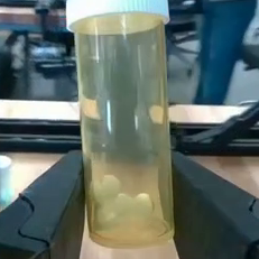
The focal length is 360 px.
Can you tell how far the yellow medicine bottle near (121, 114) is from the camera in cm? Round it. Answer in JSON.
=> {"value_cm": 9}
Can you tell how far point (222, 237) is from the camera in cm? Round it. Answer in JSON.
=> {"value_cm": 7}
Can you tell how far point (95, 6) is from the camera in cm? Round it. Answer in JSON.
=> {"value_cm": 9}
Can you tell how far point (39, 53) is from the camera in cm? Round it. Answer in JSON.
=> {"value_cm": 272}
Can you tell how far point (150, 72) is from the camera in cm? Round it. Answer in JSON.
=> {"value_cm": 10}
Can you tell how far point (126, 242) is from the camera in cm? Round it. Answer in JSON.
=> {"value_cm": 9}
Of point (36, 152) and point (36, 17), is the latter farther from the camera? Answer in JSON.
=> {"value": true}
